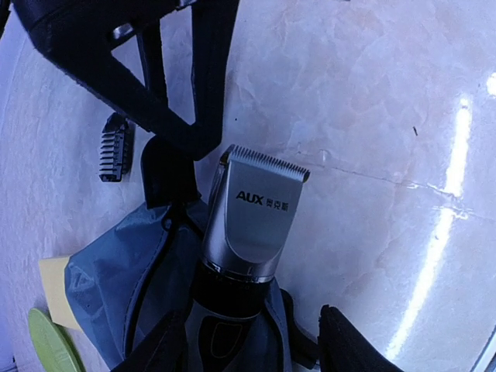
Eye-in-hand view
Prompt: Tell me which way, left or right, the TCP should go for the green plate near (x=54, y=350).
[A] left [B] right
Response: [A] left

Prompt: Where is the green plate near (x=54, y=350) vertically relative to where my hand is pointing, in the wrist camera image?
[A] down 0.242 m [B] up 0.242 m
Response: [A] down 0.242 m

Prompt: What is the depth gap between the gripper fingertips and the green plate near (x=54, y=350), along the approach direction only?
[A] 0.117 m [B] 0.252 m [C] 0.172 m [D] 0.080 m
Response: [D] 0.080 m

